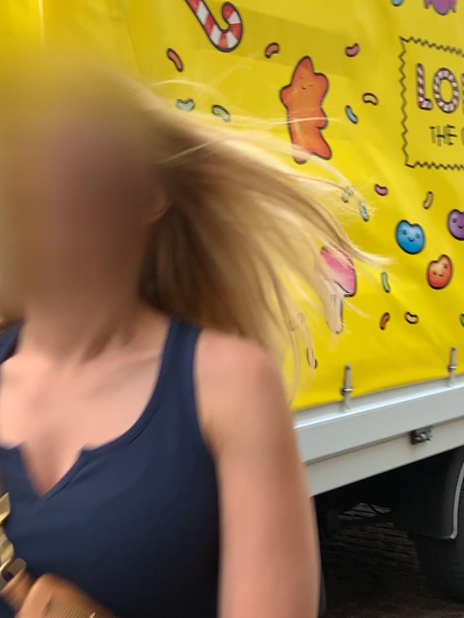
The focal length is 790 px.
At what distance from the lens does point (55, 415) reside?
731 mm

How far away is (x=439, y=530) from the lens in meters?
3.00

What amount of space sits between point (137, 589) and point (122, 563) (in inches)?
1.1

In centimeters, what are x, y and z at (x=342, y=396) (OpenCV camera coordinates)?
(34, 27, 241)

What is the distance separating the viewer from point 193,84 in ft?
6.83

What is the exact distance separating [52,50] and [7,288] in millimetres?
693

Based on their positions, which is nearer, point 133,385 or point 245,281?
point 133,385

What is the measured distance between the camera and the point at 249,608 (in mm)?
689

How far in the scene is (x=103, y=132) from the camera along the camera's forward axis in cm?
73

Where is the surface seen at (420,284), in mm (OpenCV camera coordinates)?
(653, -83, 2734)

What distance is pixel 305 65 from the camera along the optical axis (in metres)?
2.39

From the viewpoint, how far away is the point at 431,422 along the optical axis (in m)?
2.83

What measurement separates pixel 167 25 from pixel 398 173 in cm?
101

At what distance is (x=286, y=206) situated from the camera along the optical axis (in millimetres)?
769

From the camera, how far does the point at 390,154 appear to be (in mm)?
2641

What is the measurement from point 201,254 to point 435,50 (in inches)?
91.3

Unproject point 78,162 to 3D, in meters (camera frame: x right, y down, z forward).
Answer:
(-0.14, -0.14, 0.74)

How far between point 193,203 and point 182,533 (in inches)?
12.4

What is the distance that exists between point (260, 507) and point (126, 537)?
117 mm
